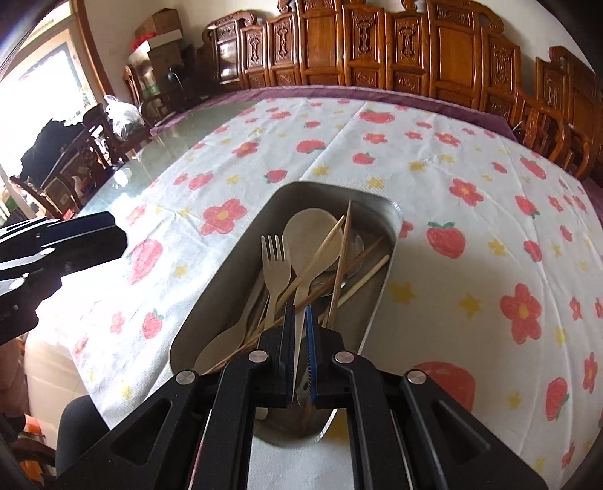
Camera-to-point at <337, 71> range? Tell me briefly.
Looks like 93 centimetres.
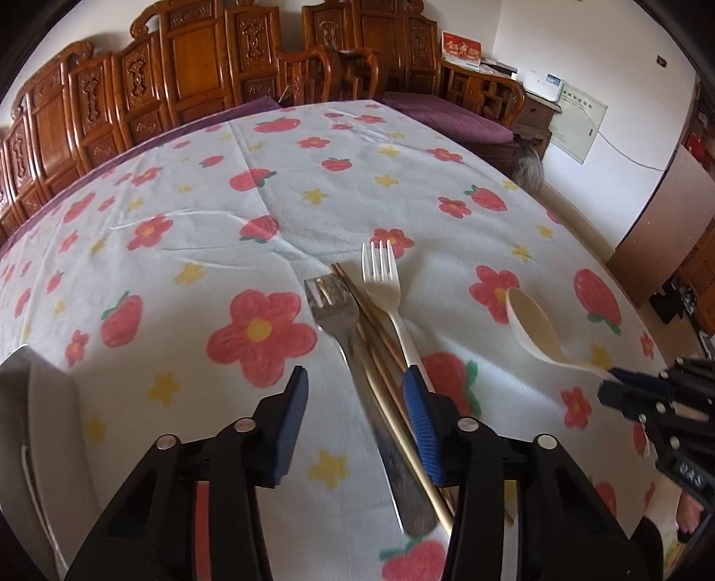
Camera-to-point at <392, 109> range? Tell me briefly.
Looks like 46 centimetres.
